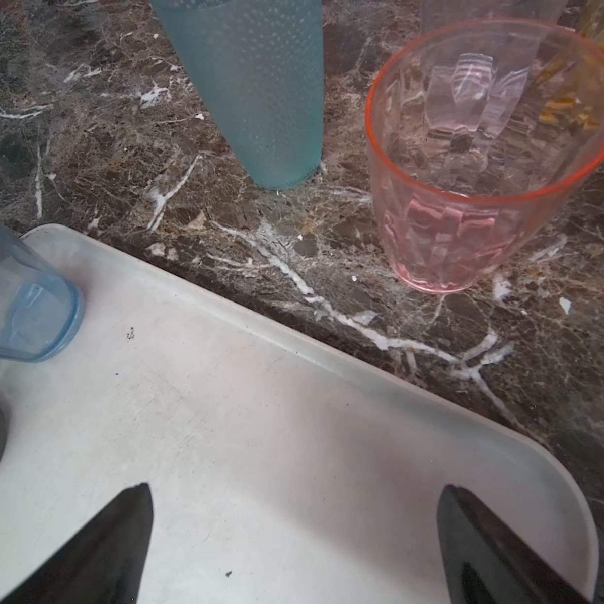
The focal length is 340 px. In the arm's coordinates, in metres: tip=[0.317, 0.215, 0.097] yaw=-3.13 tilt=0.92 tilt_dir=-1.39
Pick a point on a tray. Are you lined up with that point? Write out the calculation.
Tray: pixel (297, 458)
Where the gripper would land if it went straight down: (323, 495)
Gap right in the image ≈ -0.013 m
Gap up in the image ≈ 0.016 m
Image right, in the arm's axes = (cos(yaw), sin(yaw)) = (cos(-3.13), sin(-3.13)) = (-1.000, -0.012)
Image up, in the arm's axes = (-sin(yaw), cos(yaw)) = (0.012, -1.000)
Move = gap right × image right + gap up × image up = -0.013 × (-1.000, -0.012) + 0.016 × (0.012, -1.000) = (0.013, -0.016) m
New position = tip + move = (0.317, 0.215) + (0.013, -0.016) = (0.330, 0.199) m
Length of the move = √(0.013² + (-0.016)²) = 0.021 m
Lined up (within 0.02 m)? 0.021 ≥ 0.02, so no
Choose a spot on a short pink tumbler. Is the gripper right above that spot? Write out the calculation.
Short pink tumbler: pixel (495, 105)
Where the gripper would land if it went straight down: (323, 495)
Gap right in the image ≈ 0.094 m
Gap up in the image ≈ 0.148 m
Image right, in the arm's axes = (cos(yaw), sin(yaw)) = (cos(-3.13), sin(-3.13)) = (-1.000, -0.012)
Image up, in the arm's axes = (-sin(yaw), cos(yaw)) = (0.012, -1.000)
Move = gap right × image right + gap up × image up = 0.094 × (-1.000, -0.012) + 0.148 × (0.012, -1.000) = (-0.092, -0.149) m
New position = tip + move = (0.317, 0.215) + (-0.092, -0.149) = (0.225, 0.066) m
Length of the move = √((-0.092)² + (-0.149)²) = 0.175 m
Lined up (within 0.02 m)? 0.175 ≥ 0.02, so no
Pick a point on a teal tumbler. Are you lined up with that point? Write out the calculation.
Teal tumbler: pixel (247, 45)
Where the gripper would land if it went straight down: (323, 495)
Gap right in the image ≈ -0.012 m
Gap up in the image ≈ 0.168 m
Image right, in the arm's axes = (cos(yaw), sin(yaw)) = (cos(-3.13), sin(-3.13)) = (-1.000, -0.012)
Image up, in the arm's axes = (-sin(yaw), cos(yaw)) = (0.012, -1.000)
Move = gap right × image right + gap up × image up = -0.012 × (-1.000, -0.012) + 0.168 × (0.012, -1.000) = (0.014, -0.168) m
New position = tip + move = (0.317, 0.215) + (0.014, -0.168) = (0.331, 0.047) m
Length of the move = √(0.014² + (-0.168)²) = 0.169 m
Lined up (within 0.02 m)? 0.169 ≥ 0.02, so no
